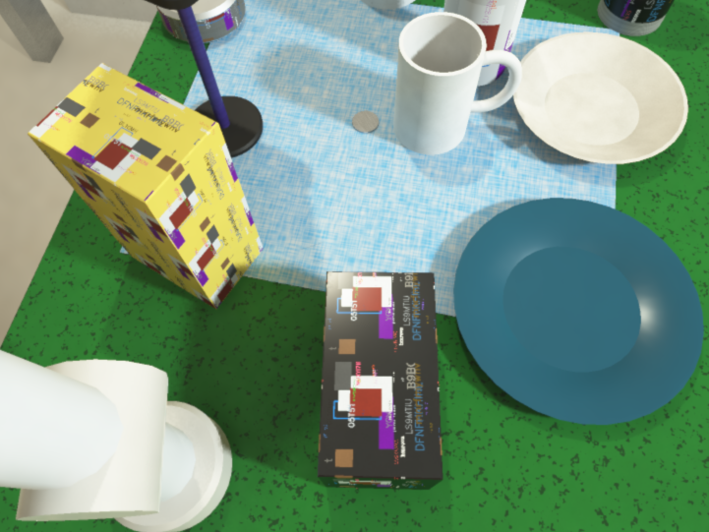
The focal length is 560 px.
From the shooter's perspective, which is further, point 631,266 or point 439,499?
point 631,266

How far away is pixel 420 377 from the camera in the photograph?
33.4 centimetres

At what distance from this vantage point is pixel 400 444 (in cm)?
31.7

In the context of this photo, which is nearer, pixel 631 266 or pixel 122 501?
pixel 122 501

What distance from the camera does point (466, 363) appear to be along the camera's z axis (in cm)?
41.8

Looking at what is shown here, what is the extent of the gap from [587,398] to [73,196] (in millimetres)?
448

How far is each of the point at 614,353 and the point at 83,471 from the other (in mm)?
355

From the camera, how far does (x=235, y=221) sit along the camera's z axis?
39.6cm

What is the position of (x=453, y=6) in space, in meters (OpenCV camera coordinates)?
(0.082, -0.213, 0.466)

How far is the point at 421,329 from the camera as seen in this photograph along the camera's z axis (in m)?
0.346

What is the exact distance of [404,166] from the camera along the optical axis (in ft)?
1.623

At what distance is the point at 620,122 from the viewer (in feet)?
1.660

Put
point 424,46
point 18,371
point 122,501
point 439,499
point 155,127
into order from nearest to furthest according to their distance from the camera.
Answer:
point 18,371 < point 122,501 < point 155,127 < point 439,499 < point 424,46

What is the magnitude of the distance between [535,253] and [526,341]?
0.076 metres

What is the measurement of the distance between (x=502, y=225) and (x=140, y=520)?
333 millimetres

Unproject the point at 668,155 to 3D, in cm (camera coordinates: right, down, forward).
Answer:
(27.4, -9.6, 49.6)

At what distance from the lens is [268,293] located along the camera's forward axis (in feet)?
1.462
